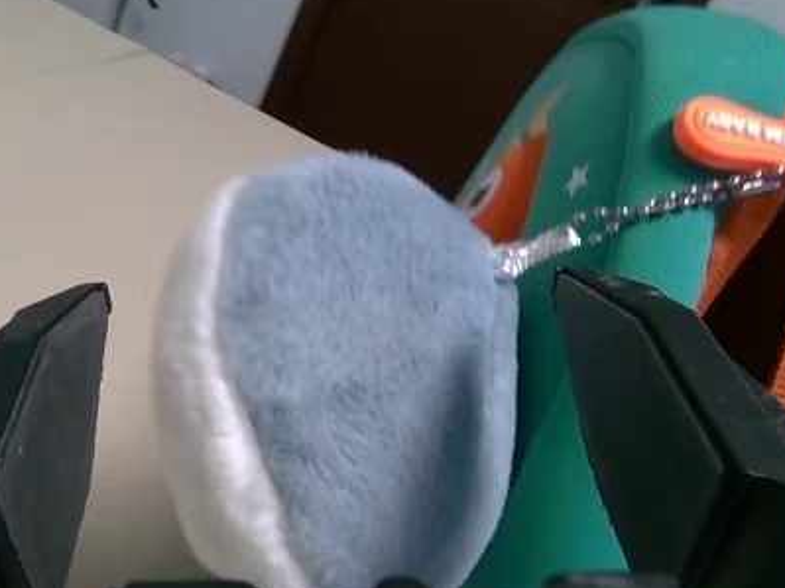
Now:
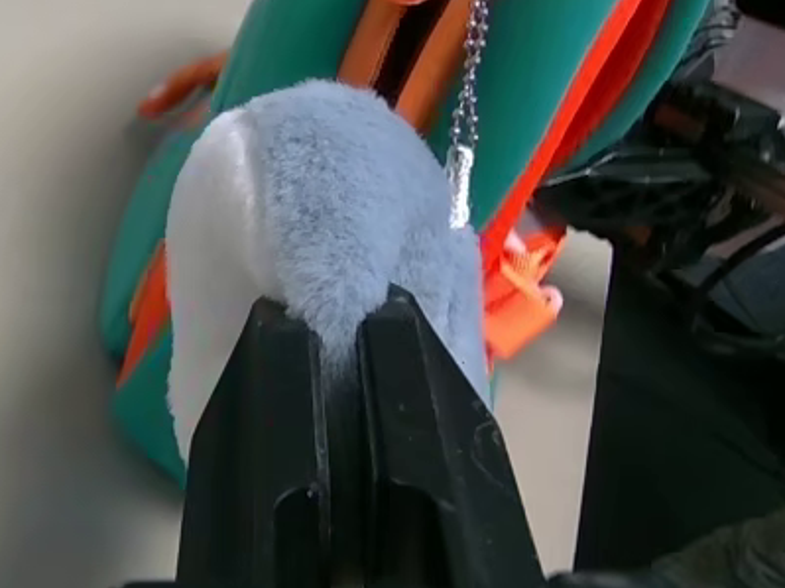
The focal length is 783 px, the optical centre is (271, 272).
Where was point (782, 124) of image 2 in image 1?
out of view
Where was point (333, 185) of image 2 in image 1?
moved
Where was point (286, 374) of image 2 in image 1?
on the gripper
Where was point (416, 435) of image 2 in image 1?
on the gripper
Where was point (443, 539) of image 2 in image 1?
on the gripper
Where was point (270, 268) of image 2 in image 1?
moved
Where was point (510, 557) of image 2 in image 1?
on the gripper
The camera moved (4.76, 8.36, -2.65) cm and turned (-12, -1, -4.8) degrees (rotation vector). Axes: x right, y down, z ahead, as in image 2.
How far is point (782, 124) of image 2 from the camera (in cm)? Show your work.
Same point in image 1: out of view, so can't triangulate
Depth by eye: about 28.0 cm
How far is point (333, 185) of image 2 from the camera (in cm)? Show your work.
Same point in image 1: it moved, so can't triangulate
Depth by eye: about 11.9 cm
